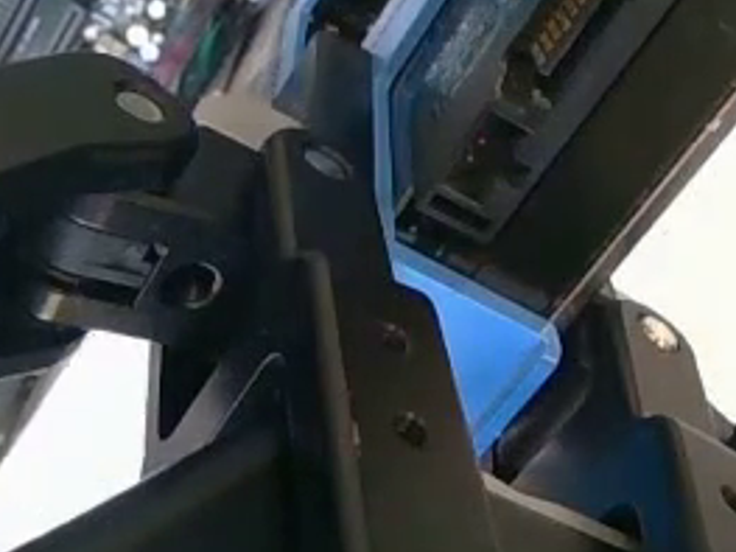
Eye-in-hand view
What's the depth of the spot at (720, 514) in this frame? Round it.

The z-distance from the camera to the spot at (720, 514) is 9 cm.

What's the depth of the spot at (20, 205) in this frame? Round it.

The z-distance from the camera to the spot at (20, 205) is 9 cm.

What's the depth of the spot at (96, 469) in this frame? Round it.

The z-distance from the camera to the spot at (96, 469) is 40 cm.

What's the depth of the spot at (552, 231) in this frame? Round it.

The z-distance from the camera to the spot at (552, 231) is 12 cm.

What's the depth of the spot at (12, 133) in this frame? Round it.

The z-distance from the camera to the spot at (12, 133) is 9 cm.

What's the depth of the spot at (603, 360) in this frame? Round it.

The z-distance from the camera to the spot at (603, 360) is 12 cm.

